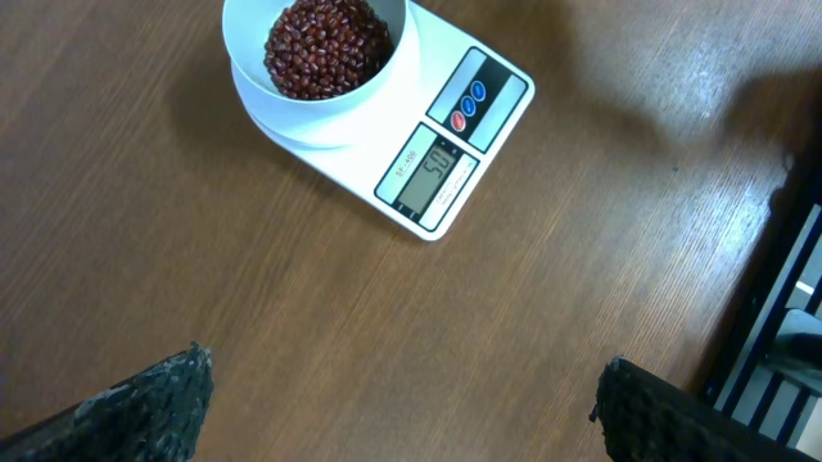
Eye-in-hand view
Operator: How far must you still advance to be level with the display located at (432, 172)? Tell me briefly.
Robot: Close to 24 cm.
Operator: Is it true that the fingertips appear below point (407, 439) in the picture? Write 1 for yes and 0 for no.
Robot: 0.
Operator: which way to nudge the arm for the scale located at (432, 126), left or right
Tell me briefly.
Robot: The answer is right.
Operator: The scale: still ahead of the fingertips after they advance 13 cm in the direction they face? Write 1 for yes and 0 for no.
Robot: 1
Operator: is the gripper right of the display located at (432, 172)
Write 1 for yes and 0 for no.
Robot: 0
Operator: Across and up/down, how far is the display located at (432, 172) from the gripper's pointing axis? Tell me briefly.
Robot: Shift 2 cm right and 3 cm down.
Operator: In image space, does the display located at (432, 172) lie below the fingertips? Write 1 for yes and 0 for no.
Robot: 0.
